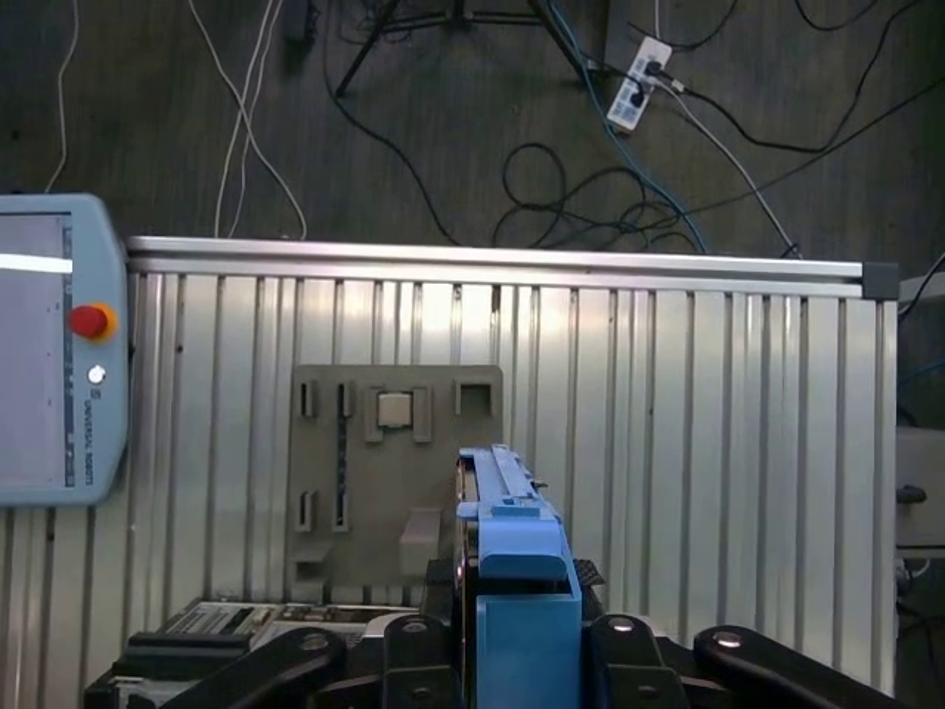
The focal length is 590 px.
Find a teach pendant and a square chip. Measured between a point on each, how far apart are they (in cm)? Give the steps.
Teach pendant: at (46, 356), depth ≈ 55.2 cm
Square chip: at (393, 408), depth ≈ 57.4 cm
Difference across the image ≈ 33.3 cm
Depth difference = 57.4 - 55.2 = 2.2 cm
Distance = sqrt(difference across the image^2 + depth difference^2) = sqrt(33.3^2 + 2.2^2) = 33.4 cm
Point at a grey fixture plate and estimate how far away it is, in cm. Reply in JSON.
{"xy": [347, 488], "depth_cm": 57.7}
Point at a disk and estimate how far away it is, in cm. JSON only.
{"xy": [511, 510], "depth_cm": 13.9}
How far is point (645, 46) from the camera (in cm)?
144.6
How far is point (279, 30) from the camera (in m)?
1.450
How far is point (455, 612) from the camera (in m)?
0.126
